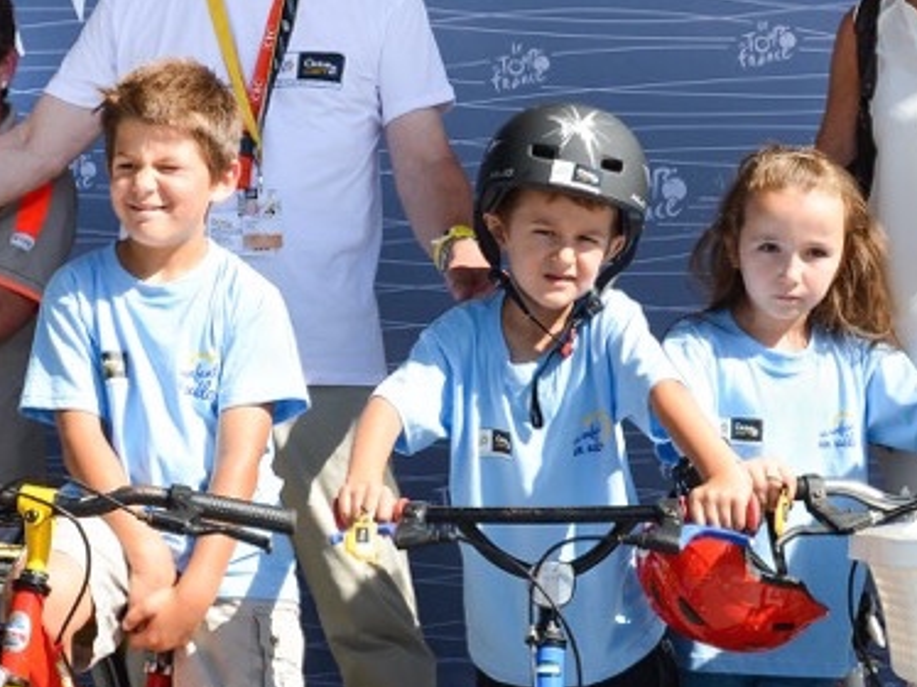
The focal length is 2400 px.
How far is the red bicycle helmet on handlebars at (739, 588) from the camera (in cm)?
379.7
